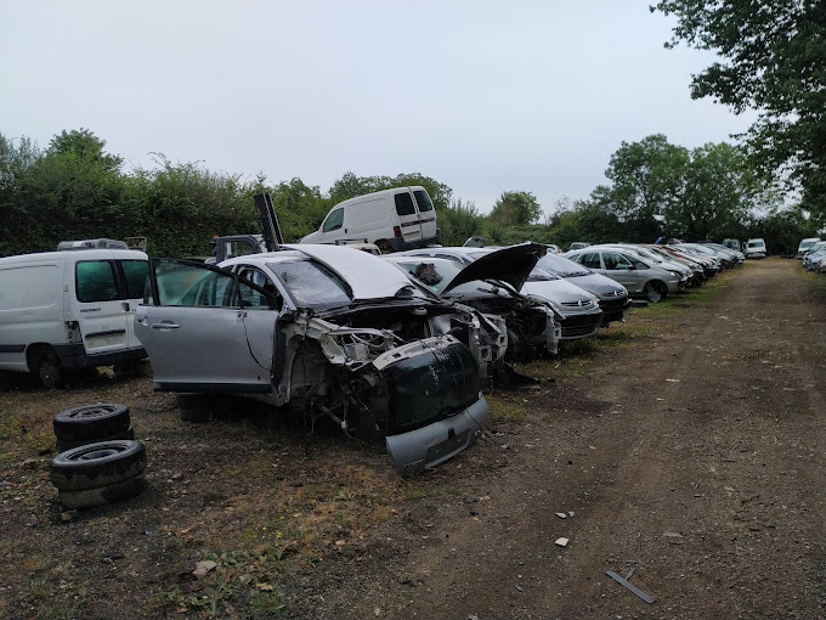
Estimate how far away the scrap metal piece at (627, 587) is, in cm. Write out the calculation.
Edge pixels: (607, 571), (654, 603)
Actual size ≈ 30.1 cm
Size in the image = √((654 − 607)² + (603 − 571)²) = 57 px
Focal length ≈ 610 px
Depth = focal length × actual size / size in the image = 610 × 30.1 / 57 = 322.1 cm
